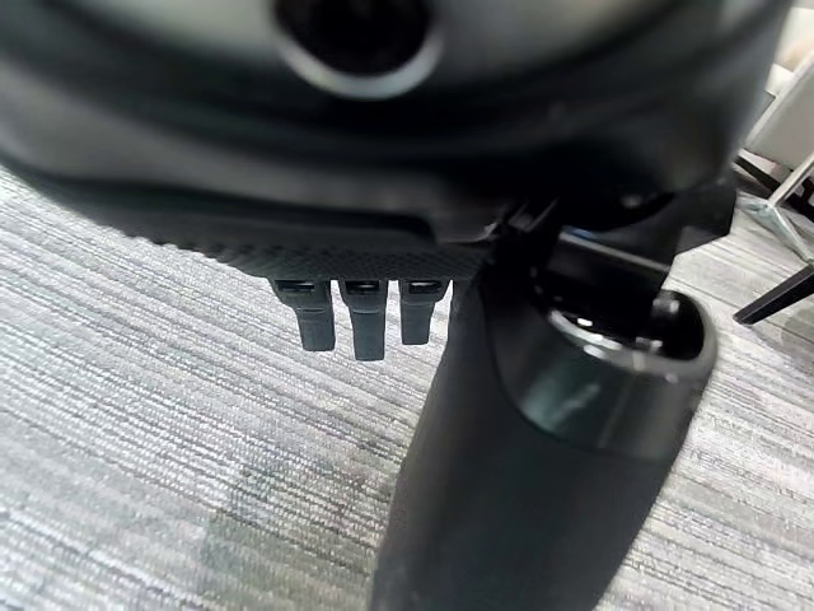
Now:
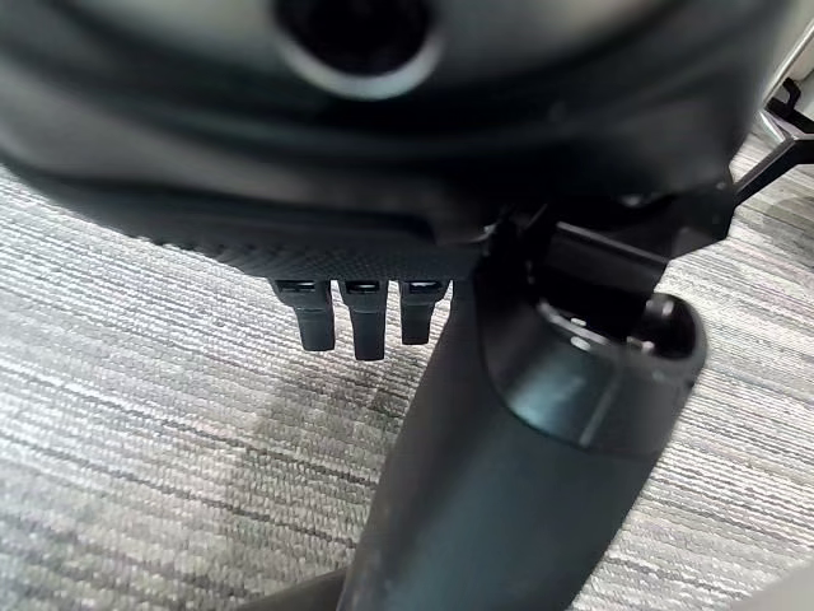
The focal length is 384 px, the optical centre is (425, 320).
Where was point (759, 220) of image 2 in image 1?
[778, 336]
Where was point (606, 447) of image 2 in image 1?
on the gripper
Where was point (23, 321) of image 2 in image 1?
[55, 469]
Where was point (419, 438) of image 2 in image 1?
on the gripper
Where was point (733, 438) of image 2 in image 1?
out of view
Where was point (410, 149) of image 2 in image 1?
on the gripper
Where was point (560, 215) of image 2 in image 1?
on the gripper
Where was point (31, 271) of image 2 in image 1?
[68, 407]
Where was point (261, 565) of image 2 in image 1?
out of view
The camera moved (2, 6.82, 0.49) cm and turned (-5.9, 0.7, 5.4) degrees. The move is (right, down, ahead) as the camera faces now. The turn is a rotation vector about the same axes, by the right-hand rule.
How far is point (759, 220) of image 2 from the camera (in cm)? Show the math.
Same point in image 1: (778, 336)
Lens distortion: small
With the camera's turn undone = (778, 336) rotated by (5.9, -0.7, -5.4) degrees = (769, 264)
Parallax in y = 264 − 220 = 44 px
Pixels from centre = 264 − 320 = -56 px
Depth = (focal length × move down − pixels from centre × move ahead) / parallax = (384 × 6.82 − (-56) × 0.49) / 44 = (2618.88 − (-27.44)) / 44 = 2646.32 / 44 = 60.1 cm
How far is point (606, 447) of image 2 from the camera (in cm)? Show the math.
Same point in image 1: it moves with the camera, so can't triangulate
Depth ≈ 5.2 cm
